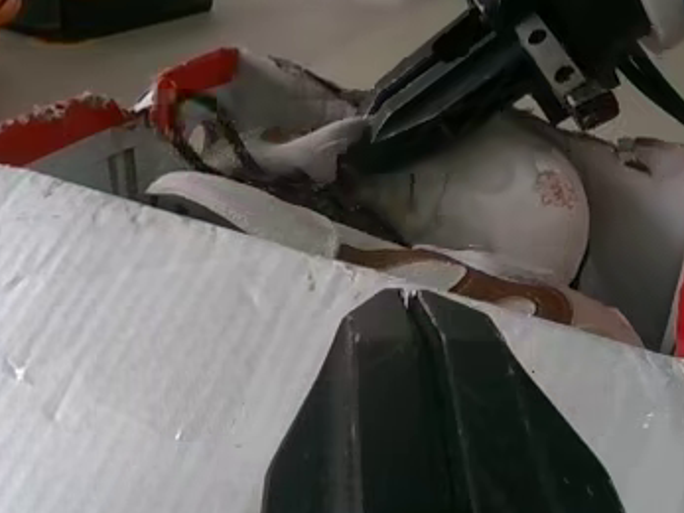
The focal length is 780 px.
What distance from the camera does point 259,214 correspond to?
20.0cm

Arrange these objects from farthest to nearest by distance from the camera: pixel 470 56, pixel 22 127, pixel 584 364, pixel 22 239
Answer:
pixel 470 56 > pixel 22 127 > pixel 22 239 > pixel 584 364

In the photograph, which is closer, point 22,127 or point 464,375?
point 464,375

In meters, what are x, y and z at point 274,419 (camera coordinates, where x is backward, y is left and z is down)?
(-0.131, 0.011, 0.028)

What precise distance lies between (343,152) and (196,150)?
51 mm

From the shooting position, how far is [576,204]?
25.4 centimetres

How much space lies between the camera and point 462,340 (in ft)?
0.27

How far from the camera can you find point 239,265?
0.15m

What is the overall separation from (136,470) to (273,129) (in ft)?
0.61

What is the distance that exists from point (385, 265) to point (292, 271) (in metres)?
0.05

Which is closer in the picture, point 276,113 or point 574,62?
point 574,62

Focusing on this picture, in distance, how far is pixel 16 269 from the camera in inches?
6.21

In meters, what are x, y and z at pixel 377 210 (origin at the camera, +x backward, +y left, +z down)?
(-0.276, -0.012, -0.016)

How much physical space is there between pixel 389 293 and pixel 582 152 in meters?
0.18

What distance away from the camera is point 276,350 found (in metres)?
0.14

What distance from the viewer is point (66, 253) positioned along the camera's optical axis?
0.517ft

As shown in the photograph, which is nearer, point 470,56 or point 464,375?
point 464,375

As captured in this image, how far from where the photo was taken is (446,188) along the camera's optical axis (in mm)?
270

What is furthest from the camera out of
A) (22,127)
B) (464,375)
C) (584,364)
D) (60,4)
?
(60,4)

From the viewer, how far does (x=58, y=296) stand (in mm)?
152

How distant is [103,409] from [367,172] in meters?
0.16

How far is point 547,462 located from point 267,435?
0.233 feet

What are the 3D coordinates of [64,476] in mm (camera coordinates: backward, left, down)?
(-130, 47, 37)
